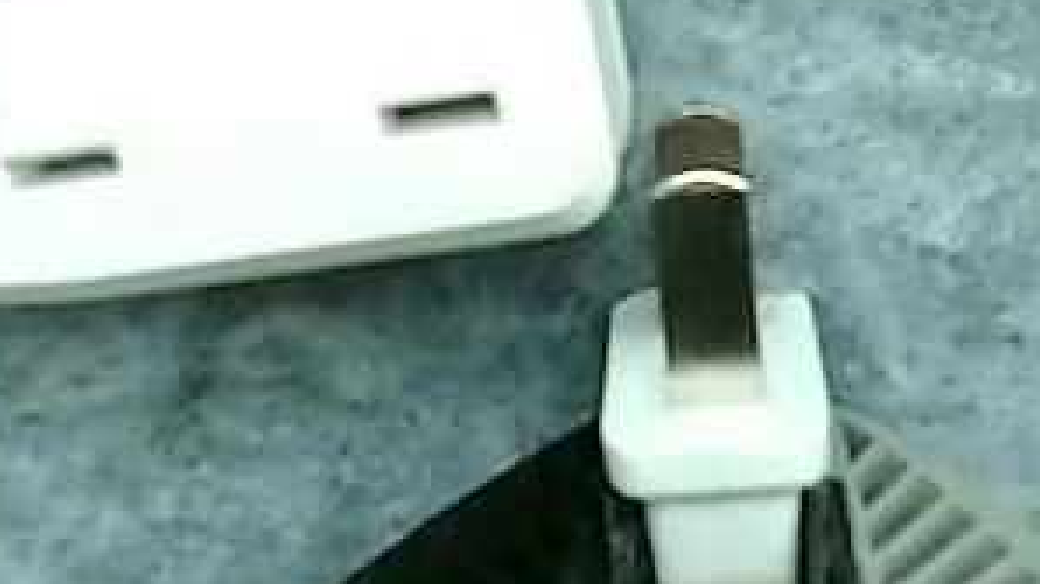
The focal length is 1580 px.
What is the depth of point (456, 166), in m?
0.10
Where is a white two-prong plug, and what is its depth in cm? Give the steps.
Pixel: (719, 403)
Opposite edges: (607, 472), (828, 472)
Size in pixels = 828 − 607 = 221 px
Physical size ≈ 1.6 cm
Depth = focal length × physical size / size in pixels = 1580 × 1.6 / 221 = 11.4 cm
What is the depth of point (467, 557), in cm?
11.0
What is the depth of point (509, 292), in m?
0.12
